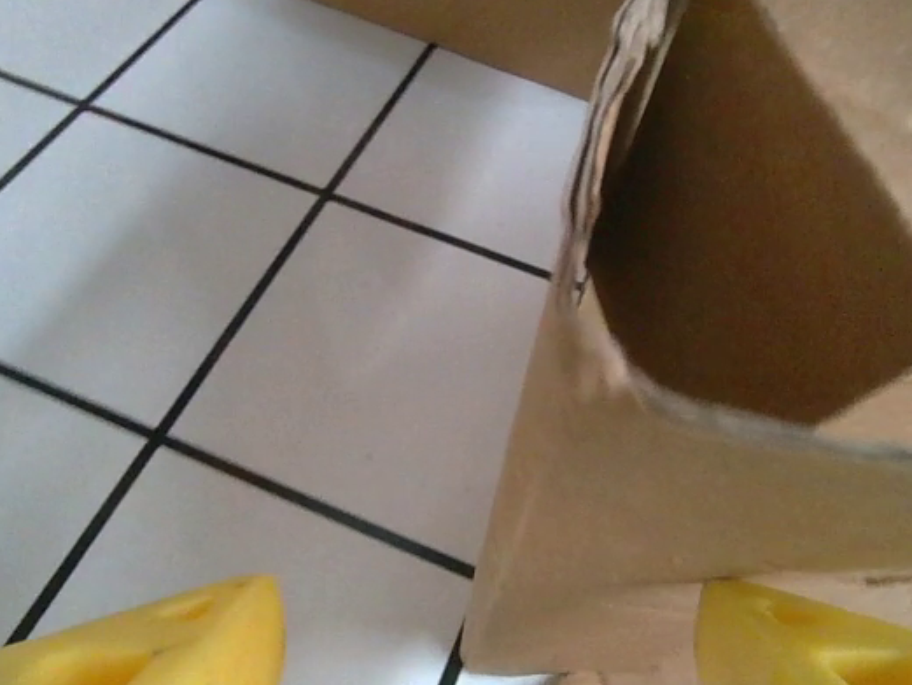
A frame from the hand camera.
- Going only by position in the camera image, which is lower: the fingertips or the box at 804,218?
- The fingertips
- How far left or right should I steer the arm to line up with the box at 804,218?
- Right by 29mm
